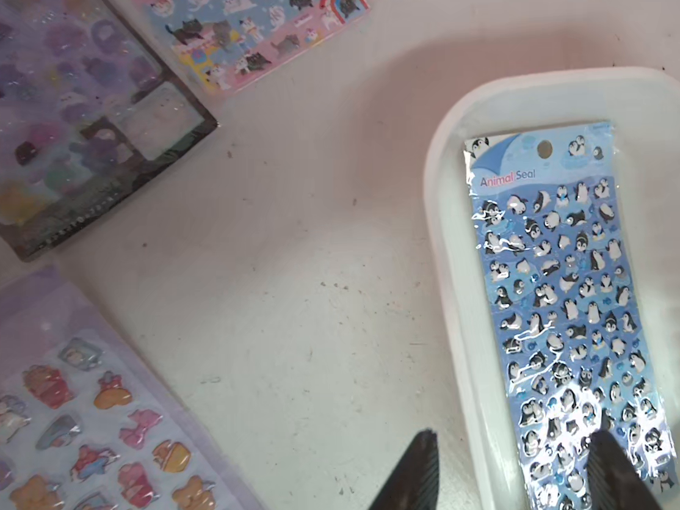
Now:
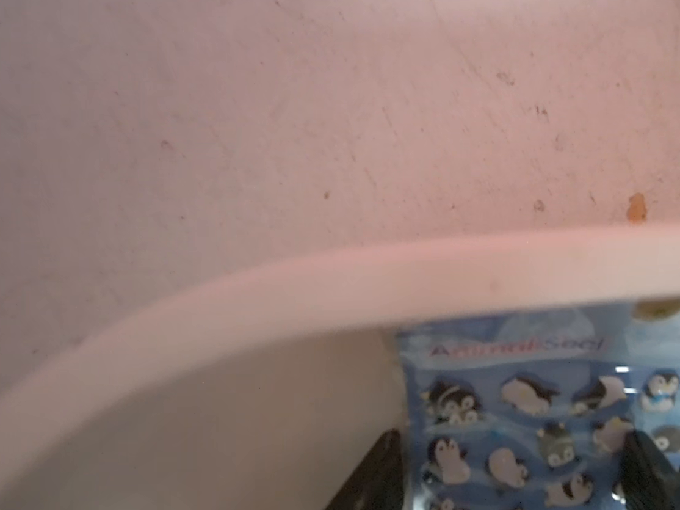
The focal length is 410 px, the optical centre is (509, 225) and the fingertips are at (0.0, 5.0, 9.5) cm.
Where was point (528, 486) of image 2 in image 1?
[526, 248]
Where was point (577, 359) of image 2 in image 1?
[529, 183]
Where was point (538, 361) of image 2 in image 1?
[524, 189]
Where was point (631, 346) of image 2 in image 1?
[545, 174]
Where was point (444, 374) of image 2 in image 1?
[487, 198]
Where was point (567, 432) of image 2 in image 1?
[535, 221]
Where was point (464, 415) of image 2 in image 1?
[496, 219]
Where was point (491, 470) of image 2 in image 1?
[510, 244]
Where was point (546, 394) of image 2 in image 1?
[523, 201]
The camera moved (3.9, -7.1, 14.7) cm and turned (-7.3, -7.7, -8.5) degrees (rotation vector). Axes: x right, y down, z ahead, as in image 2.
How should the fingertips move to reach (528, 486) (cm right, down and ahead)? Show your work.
Same point in image 1: (526, 248)
Lens distortion: small
Corrected for the turn = (526, 248) rotated by (7.3, 7.7, 8.5) degrees = (582, 202)
Disparity in y = 202 − 486 = -284 px
Pixels from centre = 202 − 225 = -23 px
Depth = (focal length × move down − pixels from centre × move ahead) / disparity = (410 × (-7.1) − (-23) × 14.7) / (-284) = (-2911 − (-338.1)) / (-284) = -2572.9 / (-284) = 9.1 cm
Right of the camera ≈ 0.4 cm
Down from the camera ≈ 5.4 cm
From the fingertips = (right, down, depth) − fingertips = (0.4, 5.4, 9.1) − (0.0, 5.0, 9.5) = (0.4, 0.4, -0.4) cm
Between the fingers? yes
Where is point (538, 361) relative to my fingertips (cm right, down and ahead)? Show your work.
Same point in image 1: (524, 189)
Lens distortion: small
Corrected for the turn = (524, 189) rotated by (7.3, 7.7, 8.5) degrees = (590, 142)
Disparity in y = 142 − 361 = -219 px
Pixels from centre = 142 − 225 = -83 px
Depth = (focal length × move down − pixels from centre × move ahead) / disparity = (410 × (-7.1) − (-83) × 14.7) / (-219) = (-2911 − (-1220.1)) / (-219) = -1690.9 / (-219) = 7.7 cm
Right of the camera ≈ 0.5 cm
Down from the camera ≈ 2.4 cm
From the fingertips = (right, down, depth) − fingertips = (0.5, 2.4, 7.7) − (0.0, 5.0, 9.5) = (0.5, -2.6, -1.8) cm
Between the fingers? no
